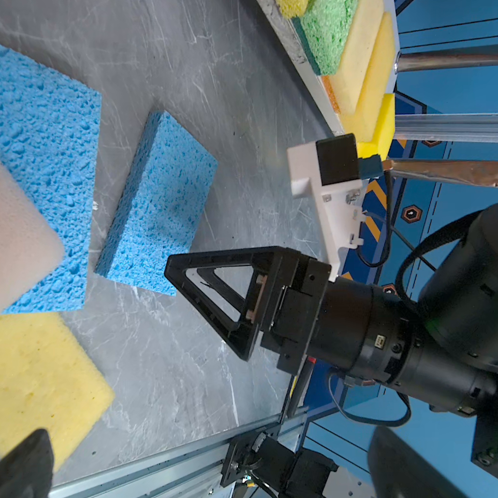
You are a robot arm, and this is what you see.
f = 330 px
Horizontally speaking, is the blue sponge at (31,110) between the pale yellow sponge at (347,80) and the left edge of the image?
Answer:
yes
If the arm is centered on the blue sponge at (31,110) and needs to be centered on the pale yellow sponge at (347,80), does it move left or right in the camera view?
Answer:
right
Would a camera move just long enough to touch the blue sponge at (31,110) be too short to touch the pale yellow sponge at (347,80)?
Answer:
yes
